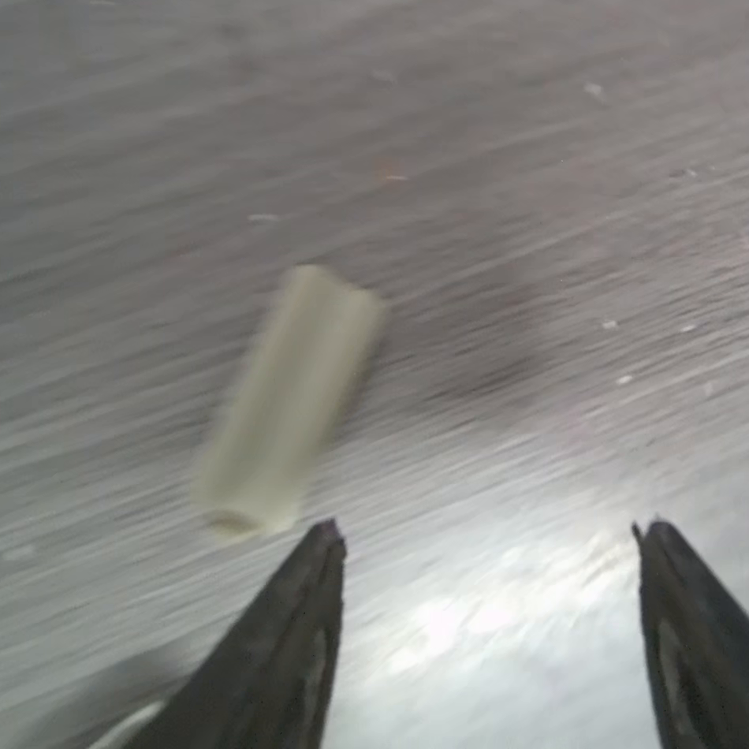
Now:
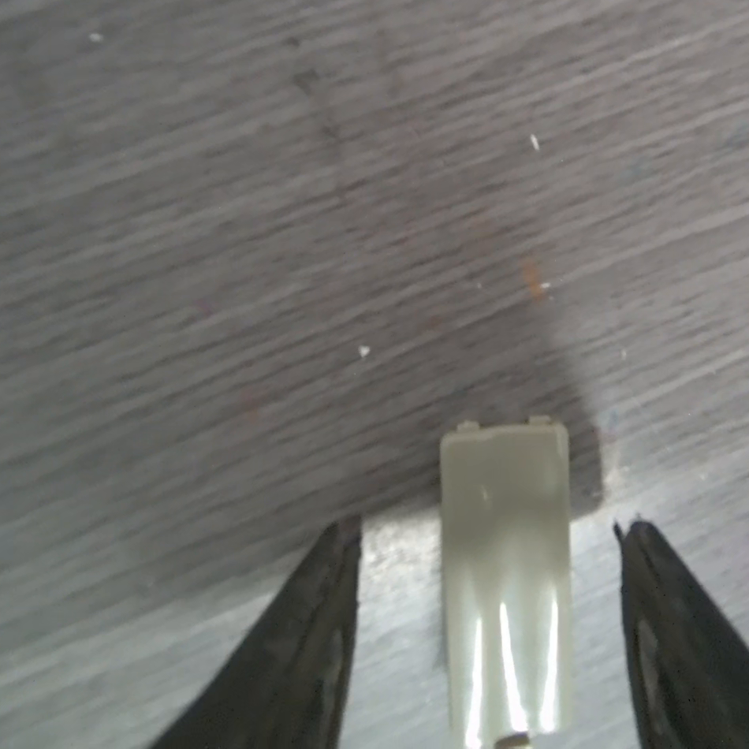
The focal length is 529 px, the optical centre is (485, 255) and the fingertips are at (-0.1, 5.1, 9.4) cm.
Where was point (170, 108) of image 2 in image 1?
[143, 46]
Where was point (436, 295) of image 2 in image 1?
[314, 179]
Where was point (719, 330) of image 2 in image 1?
[532, 220]
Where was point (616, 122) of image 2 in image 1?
[442, 66]
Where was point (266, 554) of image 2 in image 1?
[185, 369]
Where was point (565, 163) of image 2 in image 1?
[406, 91]
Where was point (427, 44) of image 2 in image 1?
[311, 11]
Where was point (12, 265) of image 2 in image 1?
[35, 141]
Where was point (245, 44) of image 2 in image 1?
[194, 9]
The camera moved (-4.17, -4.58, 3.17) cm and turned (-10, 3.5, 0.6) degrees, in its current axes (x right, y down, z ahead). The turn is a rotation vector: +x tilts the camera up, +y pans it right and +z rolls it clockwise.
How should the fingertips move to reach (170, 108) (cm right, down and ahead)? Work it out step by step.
In image 1: (143, 46)
Lens distortion: small, but non-square pixels can throw off triangulation
Depth ≈ 8.0 cm
Right of the camera = (x - centre x) · depth / focal length = (170 - 485) · 8.0 / 529 = -4.8 cm
Down from the camera = (y - centre y) · depth / focal length = (108 - 255) · 8.0 / 529 = -2.2 cm
Offset = (right, down, depth) - fingertips = (-4.8, -2.2, 8.0) - (-0.1, 5.1, 9.4) = (-4.7, -7.3, -1.4) cm
Between the fingers? no
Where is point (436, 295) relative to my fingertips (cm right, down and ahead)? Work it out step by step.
In image 1: (314, 179)
Lens distortion: small
Without the rotation = (314, 179) rotated by (10, -3.5, -0.6) degrees = (268, 81)
Disparity in y = 81 - 295 = -214 px
Pixels from centre = 81 - 255 = -174 px
Depth = (focal length · move down - pixels from centre · move ahead) / disparity = (529 · (-4.58) - (-174) · 3.17) / (-214) = (-2422.82 - (-551.58)) / (-214) = -1871.24 / (-214) = 8.7 cm
Right of the camera = (x - centre x) · depth / focal length = (436 - 485) · 8.7 / 529 = -0.8 cm
Down from the camera = (y - centre y) · depth / focal length = (295 - 255) · 8.7 / 529 = 0.7 cm
Offset = (right, down, depth) - fingertips = (-0.8, 0.7, 8.7) - (-0.1, 5.1, 9.4) = (-0.7, -4.4, -0.7) cm
Between the fingers? no
